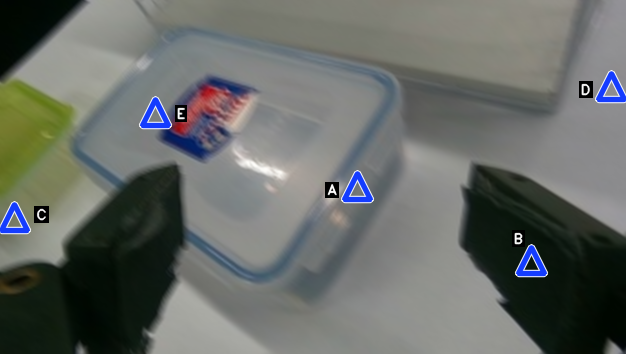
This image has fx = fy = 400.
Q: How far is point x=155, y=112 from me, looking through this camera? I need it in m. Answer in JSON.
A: {"result_m": 0.236}
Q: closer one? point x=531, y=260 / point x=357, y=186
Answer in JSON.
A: {"result": "point x=531, y=260"}
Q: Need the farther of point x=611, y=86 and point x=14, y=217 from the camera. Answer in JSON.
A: {"result": "point x=14, y=217"}
